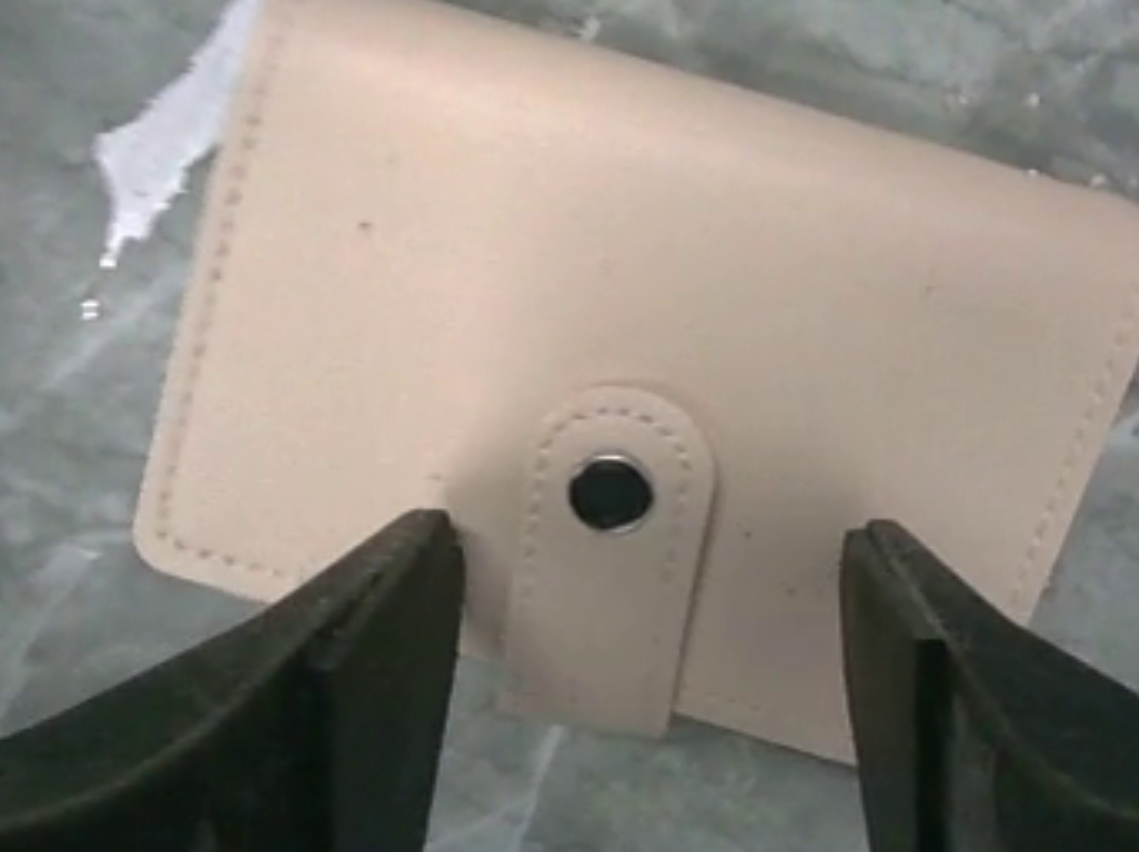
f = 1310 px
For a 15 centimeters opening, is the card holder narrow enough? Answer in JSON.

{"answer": true}

